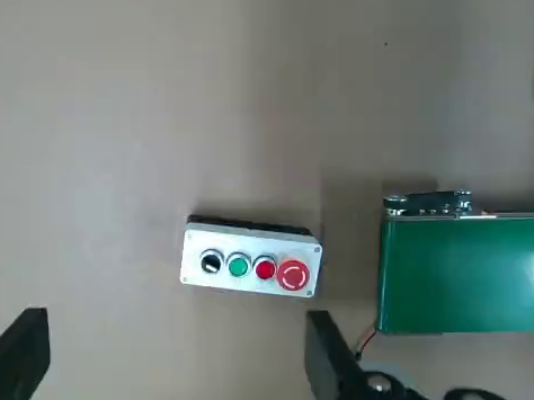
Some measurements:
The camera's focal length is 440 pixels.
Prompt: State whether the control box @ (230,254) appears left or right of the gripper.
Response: Right.

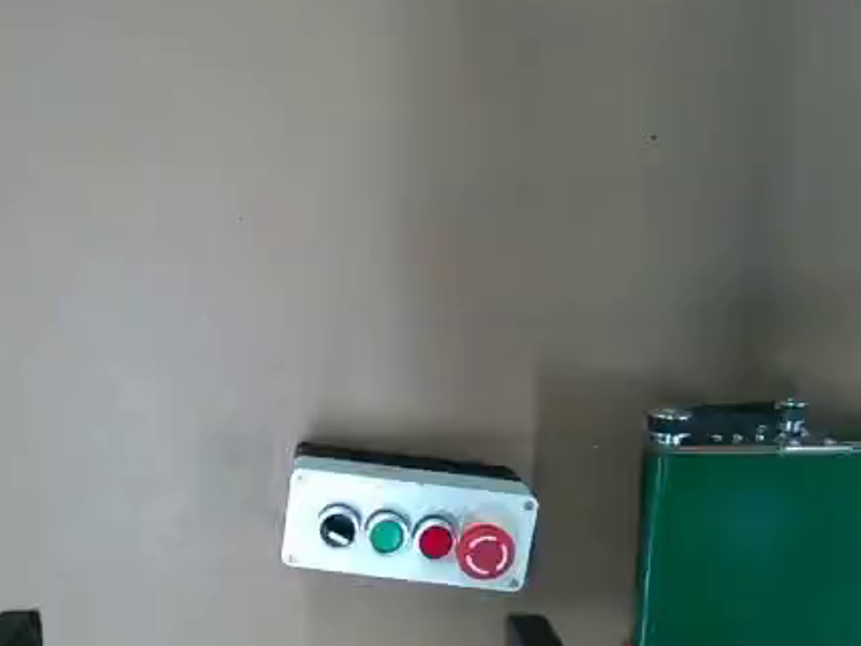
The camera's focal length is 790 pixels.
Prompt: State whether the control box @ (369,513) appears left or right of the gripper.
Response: Right.

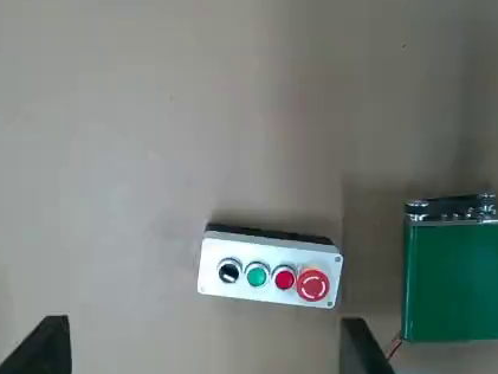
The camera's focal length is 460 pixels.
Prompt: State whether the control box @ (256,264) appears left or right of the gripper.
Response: Right.

